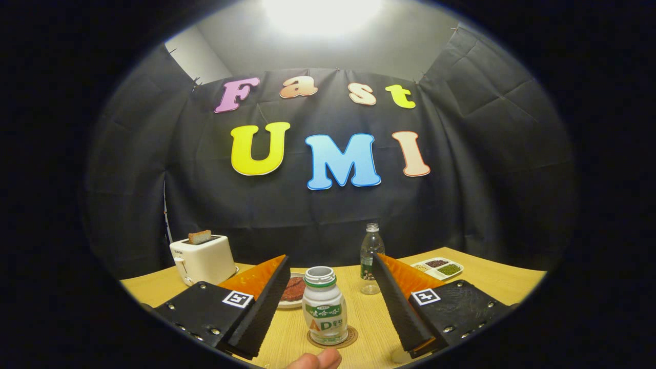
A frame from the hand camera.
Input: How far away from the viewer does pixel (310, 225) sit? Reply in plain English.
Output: Relative to the camera, pixel (310, 225) sits at a depth of 71.7 cm.
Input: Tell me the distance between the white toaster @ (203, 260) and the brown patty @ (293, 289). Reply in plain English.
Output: Taking depth into account, the white toaster @ (203, 260) and the brown patty @ (293, 289) are 24.1 cm apart.
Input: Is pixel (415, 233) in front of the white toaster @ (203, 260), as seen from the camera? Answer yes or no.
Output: No
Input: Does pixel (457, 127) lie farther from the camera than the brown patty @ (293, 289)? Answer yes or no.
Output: Yes
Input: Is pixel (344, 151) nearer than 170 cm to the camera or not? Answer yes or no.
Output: Yes
